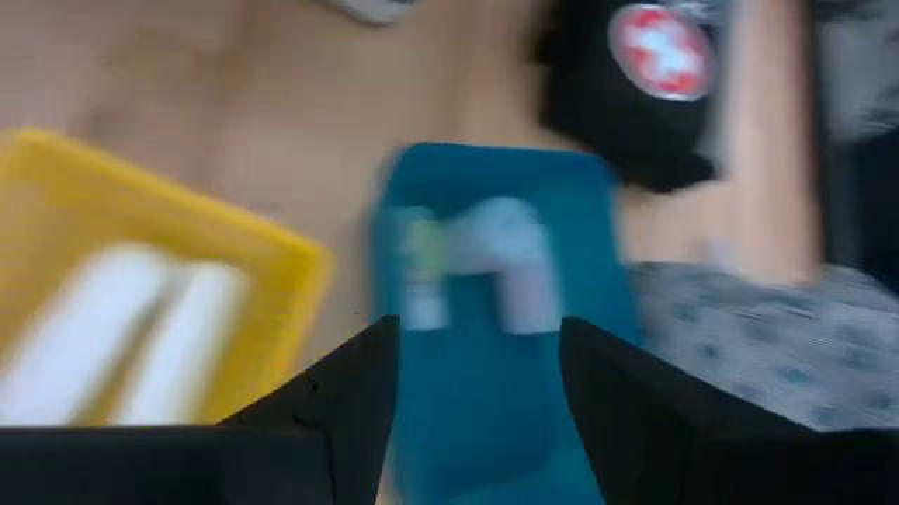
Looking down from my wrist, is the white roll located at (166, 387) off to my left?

Yep

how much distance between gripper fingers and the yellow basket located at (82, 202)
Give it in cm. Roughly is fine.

19 cm

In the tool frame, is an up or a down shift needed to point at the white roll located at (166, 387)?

Down

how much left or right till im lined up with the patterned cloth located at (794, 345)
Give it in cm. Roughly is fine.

Right: 19 cm

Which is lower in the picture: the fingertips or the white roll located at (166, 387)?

The white roll located at (166, 387)

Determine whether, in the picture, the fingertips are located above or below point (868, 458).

Above

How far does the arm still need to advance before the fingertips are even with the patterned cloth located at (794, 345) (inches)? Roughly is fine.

5 in

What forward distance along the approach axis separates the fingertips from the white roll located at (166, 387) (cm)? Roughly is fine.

5 cm

